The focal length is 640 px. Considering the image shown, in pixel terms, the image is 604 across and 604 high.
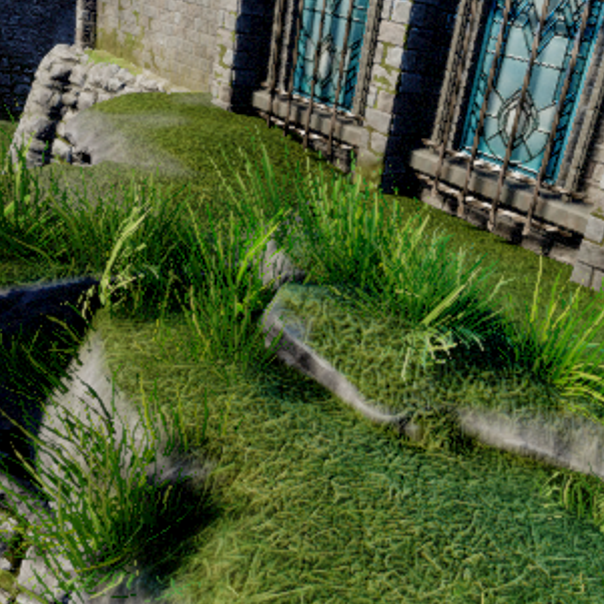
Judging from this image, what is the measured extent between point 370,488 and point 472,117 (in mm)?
4980

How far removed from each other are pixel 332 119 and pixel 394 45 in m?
1.45

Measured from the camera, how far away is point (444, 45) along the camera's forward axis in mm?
6857

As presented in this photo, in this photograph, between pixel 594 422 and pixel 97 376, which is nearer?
pixel 594 422

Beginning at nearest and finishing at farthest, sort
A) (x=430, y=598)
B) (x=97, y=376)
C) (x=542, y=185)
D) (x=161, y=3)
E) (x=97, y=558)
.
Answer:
(x=430, y=598)
(x=97, y=558)
(x=97, y=376)
(x=542, y=185)
(x=161, y=3)

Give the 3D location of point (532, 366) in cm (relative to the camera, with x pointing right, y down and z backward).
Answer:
(151, 41, -399)

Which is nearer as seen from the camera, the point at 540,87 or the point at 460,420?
the point at 460,420

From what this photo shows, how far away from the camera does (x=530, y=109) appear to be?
6315mm

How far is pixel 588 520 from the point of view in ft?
10.9

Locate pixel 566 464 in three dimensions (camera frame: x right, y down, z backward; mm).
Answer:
(1592, 965, -3676)

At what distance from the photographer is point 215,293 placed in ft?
12.6

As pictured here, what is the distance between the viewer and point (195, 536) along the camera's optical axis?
10.4ft

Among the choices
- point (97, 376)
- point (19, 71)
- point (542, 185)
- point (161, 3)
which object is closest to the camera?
point (97, 376)

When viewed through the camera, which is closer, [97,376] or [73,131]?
[97,376]

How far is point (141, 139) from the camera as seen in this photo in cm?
771

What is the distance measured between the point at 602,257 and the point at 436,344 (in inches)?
98.8

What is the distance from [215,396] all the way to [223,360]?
0.20 metres

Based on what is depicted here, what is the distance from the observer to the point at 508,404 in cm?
376

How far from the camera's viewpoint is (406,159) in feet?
24.3

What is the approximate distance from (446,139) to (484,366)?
3.64 metres

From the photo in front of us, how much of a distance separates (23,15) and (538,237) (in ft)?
127

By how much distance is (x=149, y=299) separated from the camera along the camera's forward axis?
455 centimetres

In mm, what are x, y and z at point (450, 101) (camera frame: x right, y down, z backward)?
(1696, -2267, -6911)
